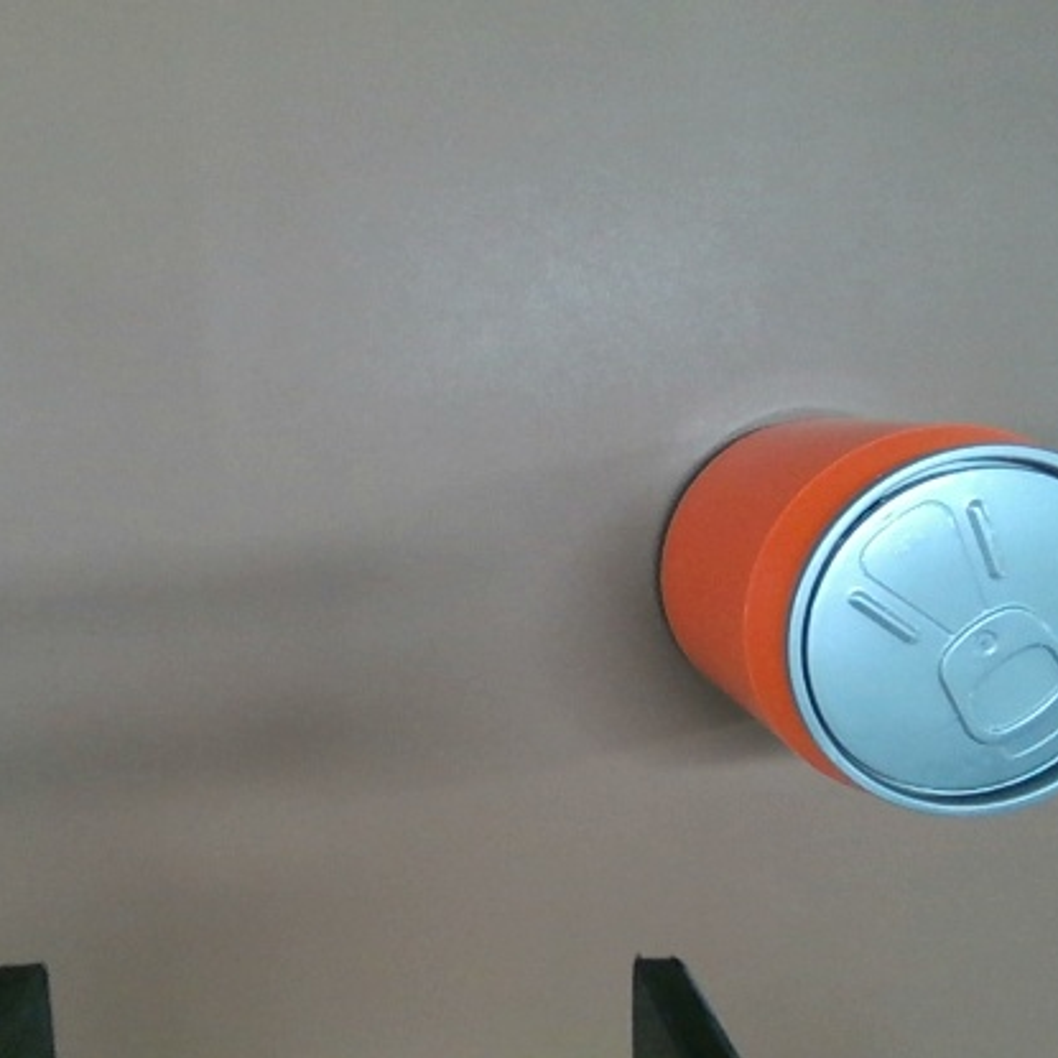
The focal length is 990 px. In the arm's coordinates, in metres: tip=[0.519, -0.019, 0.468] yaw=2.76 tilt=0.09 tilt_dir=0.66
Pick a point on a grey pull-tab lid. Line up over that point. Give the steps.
Grey pull-tab lid: pixel (982, 610)
Spot straight below the gripper: (417, 569)
Offset right in the image ≈ 0.250 m
Offset up in the image ≈ 0.010 m (measured in the arm's xy plane; from this camera angle, the point appears below the landing spot)
Image right, in the arm's axes = (cos(yaw), sin(yaw)) = (cos(2.76), sin(2.76)) = (-0.928, 0.372)
Image up, in the arm's axes = (-sin(yaw), cos(yaw)) = (-0.372, -0.928)
Move = offset right × image right + offset up × image up = 0.250 × (-0.928, 0.372) + 0.010 × (-0.372, -0.928) = (-0.236, 0.084) m
Target = tip + move = (0.519, -0.019) + (-0.236, 0.084) = (0.283, 0.065) m
Distance to move = √((-0.236)² + 0.084²) = 0.251 m
Lined up before the move (within 0.02 m)? 0.251 ≥ 0.02, so no
